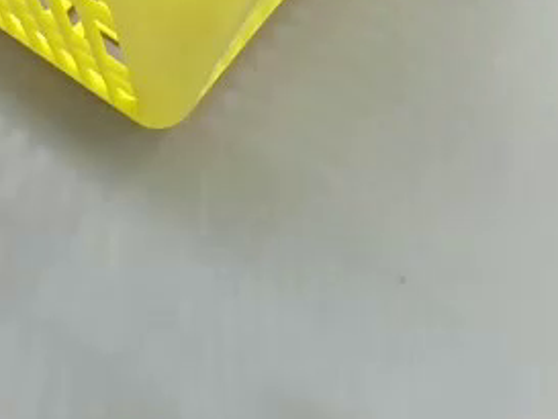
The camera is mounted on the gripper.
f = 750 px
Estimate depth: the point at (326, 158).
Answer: about 27.0 cm
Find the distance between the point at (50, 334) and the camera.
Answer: about 25.1 cm
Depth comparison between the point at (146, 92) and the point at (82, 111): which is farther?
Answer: the point at (82, 111)
